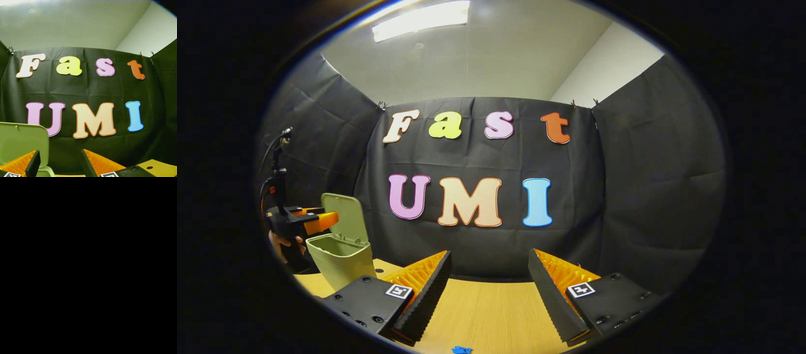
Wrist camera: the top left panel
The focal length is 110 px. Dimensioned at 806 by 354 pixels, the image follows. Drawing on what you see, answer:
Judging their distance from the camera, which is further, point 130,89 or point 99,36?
point 99,36

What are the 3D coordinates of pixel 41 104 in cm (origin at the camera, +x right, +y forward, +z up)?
(-34.9, 71.0, -13.2)

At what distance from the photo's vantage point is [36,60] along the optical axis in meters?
0.88

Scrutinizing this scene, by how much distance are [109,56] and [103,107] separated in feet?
1.96

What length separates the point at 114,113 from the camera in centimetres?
76.9

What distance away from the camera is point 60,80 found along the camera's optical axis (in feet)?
2.71

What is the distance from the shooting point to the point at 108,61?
976mm

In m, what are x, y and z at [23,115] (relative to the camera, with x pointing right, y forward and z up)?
(-0.498, 0.645, -0.232)

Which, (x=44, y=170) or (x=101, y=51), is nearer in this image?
(x=44, y=170)

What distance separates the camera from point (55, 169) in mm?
519

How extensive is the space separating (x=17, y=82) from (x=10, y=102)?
204 millimetres

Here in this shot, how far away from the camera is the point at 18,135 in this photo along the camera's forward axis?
0.21m

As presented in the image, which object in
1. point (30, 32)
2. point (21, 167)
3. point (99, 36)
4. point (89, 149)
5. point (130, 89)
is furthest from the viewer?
point (99, 36)

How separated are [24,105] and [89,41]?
1.93m

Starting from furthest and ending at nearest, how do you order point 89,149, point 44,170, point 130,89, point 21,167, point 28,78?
point 130,89 > point 28,78 > point 89,149 > point 44,170 > point 21,167

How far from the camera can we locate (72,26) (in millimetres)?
1599

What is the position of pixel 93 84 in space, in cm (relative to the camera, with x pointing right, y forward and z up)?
(4.2, 86.2, 3.4)

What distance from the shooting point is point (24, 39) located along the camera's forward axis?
1609 millimetres

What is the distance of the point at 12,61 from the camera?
2.695 feet

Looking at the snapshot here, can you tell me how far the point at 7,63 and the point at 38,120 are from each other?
759mm

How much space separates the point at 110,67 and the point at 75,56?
0.35m

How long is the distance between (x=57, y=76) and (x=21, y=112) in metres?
0.45
